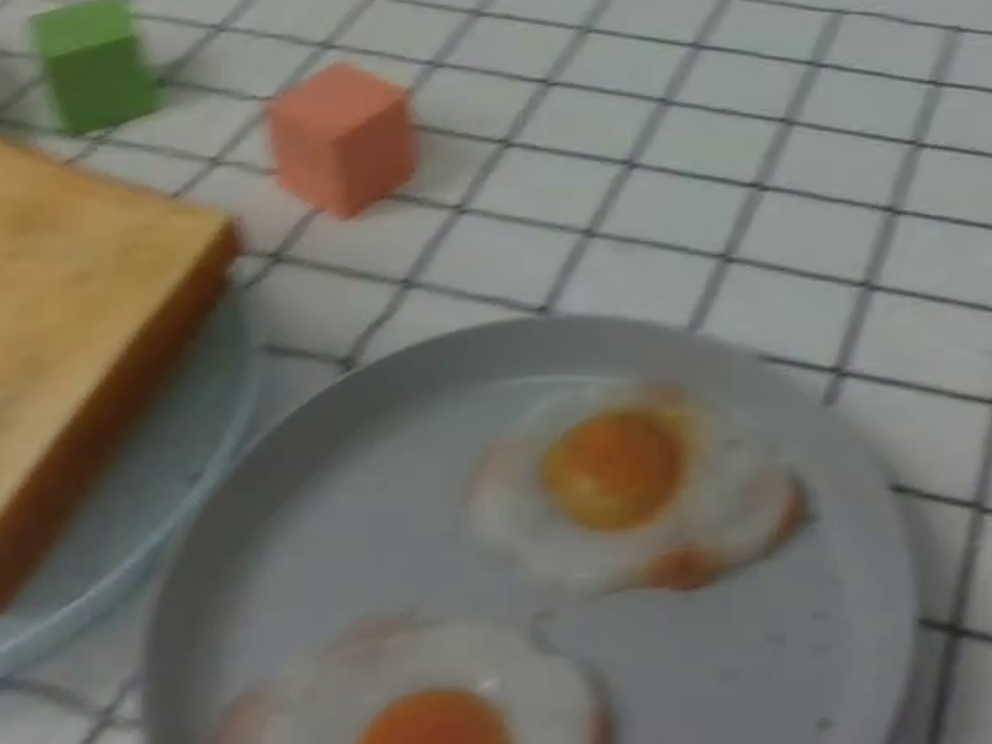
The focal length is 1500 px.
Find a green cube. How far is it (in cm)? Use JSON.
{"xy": [101, 80], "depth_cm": 55.3}
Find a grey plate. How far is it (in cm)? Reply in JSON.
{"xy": [763, 658], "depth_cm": 36.7}
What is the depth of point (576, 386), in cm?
43.8
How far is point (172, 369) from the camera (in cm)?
45.0
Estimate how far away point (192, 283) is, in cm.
42.5
